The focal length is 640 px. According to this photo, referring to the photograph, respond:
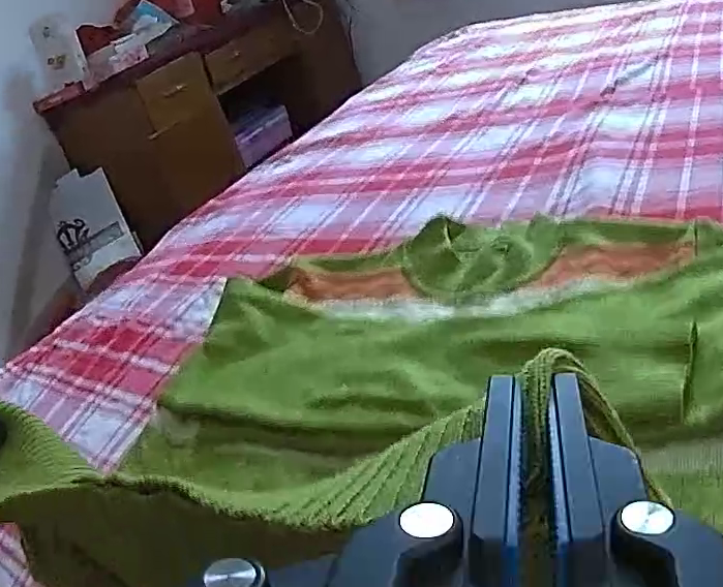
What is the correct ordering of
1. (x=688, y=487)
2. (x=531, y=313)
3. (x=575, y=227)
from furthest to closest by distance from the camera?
(x=575, y=227)
(x=531, y=313)
(x=688, y=487)

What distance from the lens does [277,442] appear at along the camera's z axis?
1.263 feet

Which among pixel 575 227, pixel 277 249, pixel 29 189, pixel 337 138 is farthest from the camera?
pixel 29 189

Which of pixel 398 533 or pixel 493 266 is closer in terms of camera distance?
pixel 398 533

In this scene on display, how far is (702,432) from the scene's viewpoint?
0.265 m

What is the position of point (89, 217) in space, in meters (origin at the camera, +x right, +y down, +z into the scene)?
(-0.916, -0.222, 1.956)

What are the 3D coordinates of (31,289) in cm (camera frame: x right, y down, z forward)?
(-113.1, 1.8, 193.7)

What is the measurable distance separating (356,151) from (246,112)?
1473 mm

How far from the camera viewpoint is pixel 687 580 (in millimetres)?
61

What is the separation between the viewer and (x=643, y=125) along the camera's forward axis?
1.926ft

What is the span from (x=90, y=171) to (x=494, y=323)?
1.918 m

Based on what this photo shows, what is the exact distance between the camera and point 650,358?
0.310m

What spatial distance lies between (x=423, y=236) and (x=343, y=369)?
15.9 centimetres

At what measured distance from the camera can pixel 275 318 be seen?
0.505 metres

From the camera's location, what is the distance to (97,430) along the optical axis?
48.2 cm

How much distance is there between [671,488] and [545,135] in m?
0.484

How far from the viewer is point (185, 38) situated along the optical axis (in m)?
1.798

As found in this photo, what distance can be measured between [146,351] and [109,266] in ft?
5.142

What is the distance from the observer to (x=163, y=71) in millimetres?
1737

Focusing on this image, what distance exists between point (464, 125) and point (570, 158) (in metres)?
0.230

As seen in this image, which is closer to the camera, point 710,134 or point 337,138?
point 710,134

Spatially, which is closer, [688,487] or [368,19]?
[688,487]

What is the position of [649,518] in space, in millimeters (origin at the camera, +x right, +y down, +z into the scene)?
(36, 31, 73)
